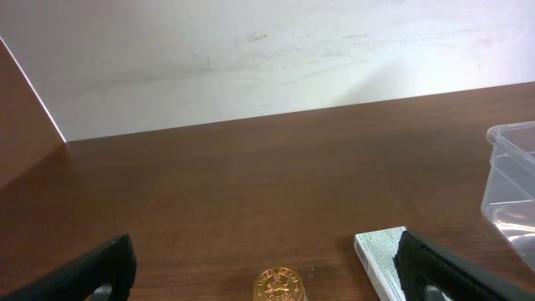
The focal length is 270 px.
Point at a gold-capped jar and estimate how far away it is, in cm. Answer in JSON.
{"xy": [277, 287], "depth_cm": 20.5}
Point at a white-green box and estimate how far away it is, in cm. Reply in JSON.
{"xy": [380, 259], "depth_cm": 24.0}
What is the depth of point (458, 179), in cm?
35.1
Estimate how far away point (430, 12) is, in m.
0.508
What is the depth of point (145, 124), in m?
0.642
